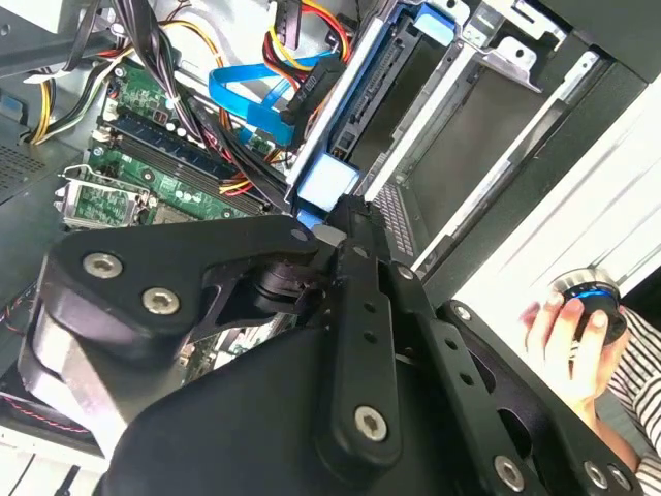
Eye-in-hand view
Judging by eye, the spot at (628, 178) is 14.3 inches from the camera.
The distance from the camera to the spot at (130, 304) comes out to 2.6 inches.
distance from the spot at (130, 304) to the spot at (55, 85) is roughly 12.5 inches
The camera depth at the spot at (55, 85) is 11.8 inches.
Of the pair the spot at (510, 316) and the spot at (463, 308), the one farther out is the spot at (510, 316).
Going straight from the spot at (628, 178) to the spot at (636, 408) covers 17.0 inches.
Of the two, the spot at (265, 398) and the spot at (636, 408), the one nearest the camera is the spot at (265, 398).
